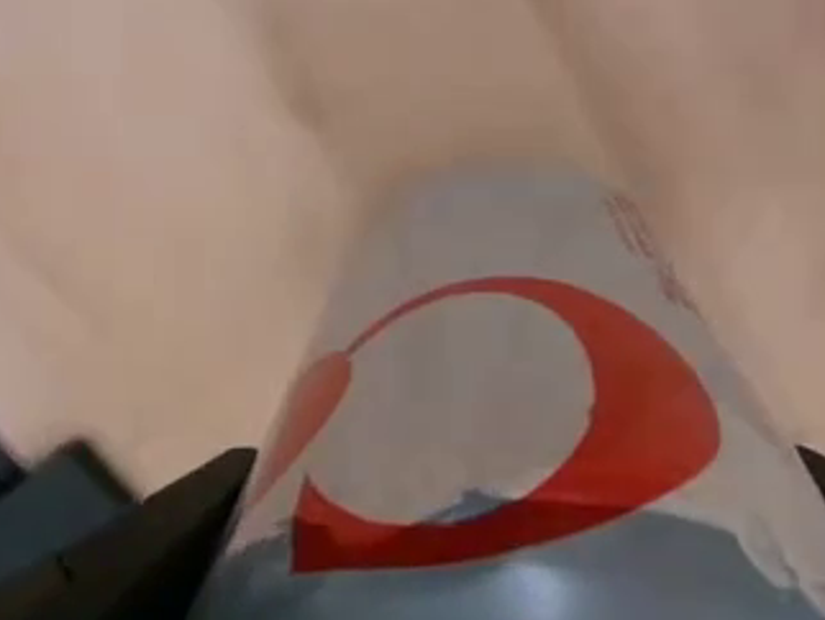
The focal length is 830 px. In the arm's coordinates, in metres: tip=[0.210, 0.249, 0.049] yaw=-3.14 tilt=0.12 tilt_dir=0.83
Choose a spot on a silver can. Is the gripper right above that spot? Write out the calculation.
Silver can: at (529, 562)
Going straight down, the gripper lands at: (523, 301)
Gap right in the picture: about -0.001 m
Gap up in the picture: about 0.026 m (measured parallel to the ground, though from here the point appears below the landing spot)
Picture right, in the arm's axes = (cos(yaw), sin(yaw)) = (cos(-3.14), sin(-3.14)) = (-1.000, -0.002)
Picture up, in the arm's axes = (-sin(yaw), cos(yaw)) = (0.002, -1.000)
Move = gap right * picture right + gap up * picture up = -0.001 * (-1.000, -0.002) + 0.026 * (0.002, -1.000) = (0.001, -0.026) m
New position = tip + move = (0.210, 0.249) + (0.001, -0.026) = (0.211, 0.223) m
Distance to move = sqrt(0.001^2 + (-0.026)^2) = 0.026 m
Lined up (within 0.02 m)? 0.026 >= 0.02, so no
